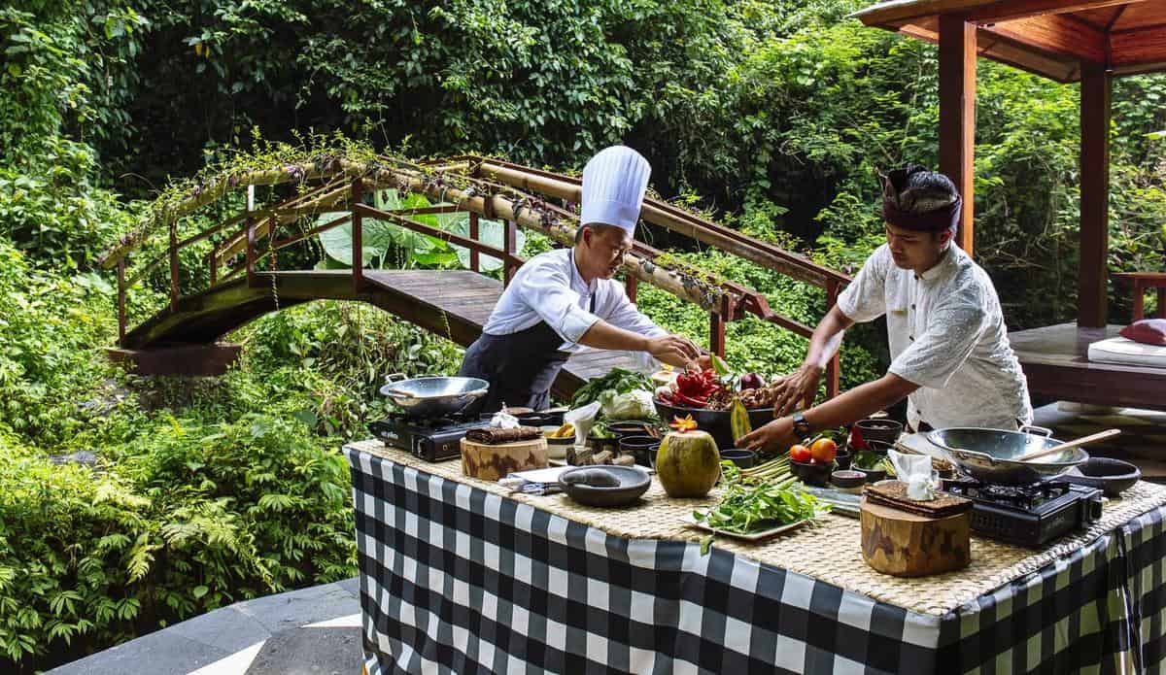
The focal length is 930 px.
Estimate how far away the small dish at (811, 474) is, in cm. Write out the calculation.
Endpoints: (790, 467), (833, 469)
Real size ≈ 11.6 cm
Size in the image = √((833 − 790)² + (469 − 467)²) = 43 px
Distance from the camera = focal length × real size ÷ size in the image = 930 × 11.6 ÷ 43 = 250.9 cm
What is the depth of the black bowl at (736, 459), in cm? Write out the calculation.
Endpoints: (720, 455), (756, 460)
Real size ≈ 10.4 cm
Size in the image = √((756 − 720)² + (460 − 455)²) = 36 px
Distance from the camera = focal length × real size ÷ size in the image = 930 × 10.4 ÷ 36 = 268.7 cm
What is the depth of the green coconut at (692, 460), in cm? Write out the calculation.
Endpoints: (687, 431), (687, 498)
Real size ≈ 17.7 cm
Size in the image = 498 − 431 = 67 px
Distance from the camera = focal length × real size ÷ size in the image = 930 × 17.7 ÷ 67 = 245.7 cm
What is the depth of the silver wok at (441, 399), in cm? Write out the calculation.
Endpoints: (379, 391), (488, 392)
Real size ≈ 35.4 cm
Size in the image = √((488 − 379)² + (392 − 391)²) = 109 px
Distance from the camera = focal length × real size ÷ size in the image = 930 × 35.4 ÷ 109 = 302.0 cm
